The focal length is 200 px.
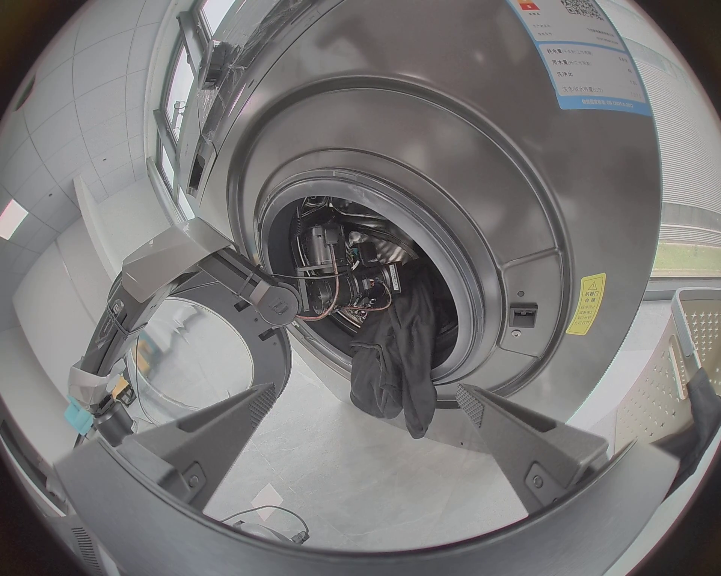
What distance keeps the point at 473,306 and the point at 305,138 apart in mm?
200

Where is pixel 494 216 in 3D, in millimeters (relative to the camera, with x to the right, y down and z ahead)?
(84, -45, 104)

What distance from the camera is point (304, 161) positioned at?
0.151 meters

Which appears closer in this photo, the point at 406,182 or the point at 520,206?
the point at 520,206

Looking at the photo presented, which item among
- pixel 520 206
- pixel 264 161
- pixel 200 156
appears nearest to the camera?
pixel 520 206

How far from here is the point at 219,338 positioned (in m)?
0.317

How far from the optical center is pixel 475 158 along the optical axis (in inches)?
3.47

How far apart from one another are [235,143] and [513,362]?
1.236 feet

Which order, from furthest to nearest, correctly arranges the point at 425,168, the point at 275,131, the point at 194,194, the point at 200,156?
the point at 194,194
the point at 200,156
the point at 275,131
the point at 425,168

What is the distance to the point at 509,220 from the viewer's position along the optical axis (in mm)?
99

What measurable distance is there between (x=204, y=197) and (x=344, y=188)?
32.1 cm

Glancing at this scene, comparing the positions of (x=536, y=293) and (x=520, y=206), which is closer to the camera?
(x=520, y=206)

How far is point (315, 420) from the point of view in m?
0.608

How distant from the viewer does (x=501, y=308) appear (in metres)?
0.138

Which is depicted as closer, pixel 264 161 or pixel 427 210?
pixel 427 210

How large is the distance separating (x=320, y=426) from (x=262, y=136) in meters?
0.768

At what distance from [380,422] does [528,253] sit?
613 mm

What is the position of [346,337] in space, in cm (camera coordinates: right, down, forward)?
(-3.0, 10.0, 38.8)

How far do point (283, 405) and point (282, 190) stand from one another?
0.834 metres

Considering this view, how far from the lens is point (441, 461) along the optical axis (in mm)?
368

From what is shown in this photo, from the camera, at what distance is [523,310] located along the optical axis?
0.126 metres

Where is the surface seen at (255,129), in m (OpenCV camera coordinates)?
(-0.103, -0.156, 0.143)

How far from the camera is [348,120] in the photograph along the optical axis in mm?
109
